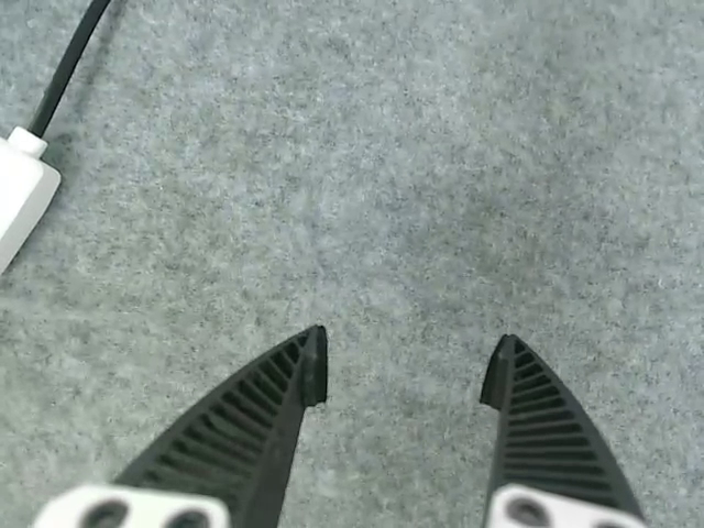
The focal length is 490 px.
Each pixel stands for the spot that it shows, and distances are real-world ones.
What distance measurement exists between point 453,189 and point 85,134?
0.514 ft

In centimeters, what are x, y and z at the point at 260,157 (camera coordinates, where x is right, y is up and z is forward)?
(-4.4, 4.6, 21.2)

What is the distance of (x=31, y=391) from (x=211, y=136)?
12.5 centimetres

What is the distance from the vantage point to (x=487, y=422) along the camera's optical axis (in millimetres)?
223

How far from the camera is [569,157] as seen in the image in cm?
23.1

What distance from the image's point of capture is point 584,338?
23.0 cm

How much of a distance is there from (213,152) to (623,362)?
0.208 metres

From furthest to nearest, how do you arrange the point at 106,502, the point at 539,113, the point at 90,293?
the point at 539,113 → the point at 90,293 → the point at 106,502

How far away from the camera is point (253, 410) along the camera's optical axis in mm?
97

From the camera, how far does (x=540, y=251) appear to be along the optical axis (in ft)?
0.748

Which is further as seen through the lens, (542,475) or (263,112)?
(263,112)

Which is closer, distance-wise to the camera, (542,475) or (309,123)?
(542,475)

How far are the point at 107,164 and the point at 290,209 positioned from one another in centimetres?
7.6

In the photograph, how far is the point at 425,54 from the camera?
0.223 meters

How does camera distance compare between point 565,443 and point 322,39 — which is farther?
point 322,39

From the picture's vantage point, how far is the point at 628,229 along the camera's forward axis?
0.234 m

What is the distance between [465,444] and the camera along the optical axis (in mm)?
222

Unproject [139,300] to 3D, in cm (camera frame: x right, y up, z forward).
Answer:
(-9.2, -1.5, 20.4)

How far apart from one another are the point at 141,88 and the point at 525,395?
191 millimetres

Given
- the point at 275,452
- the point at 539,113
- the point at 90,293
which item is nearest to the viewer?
the point at 275,452

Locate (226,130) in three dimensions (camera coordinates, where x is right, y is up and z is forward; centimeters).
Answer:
(-5.8, 5.7, 21.1)

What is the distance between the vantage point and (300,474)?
0.211 meters

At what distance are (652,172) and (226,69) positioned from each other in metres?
0.201
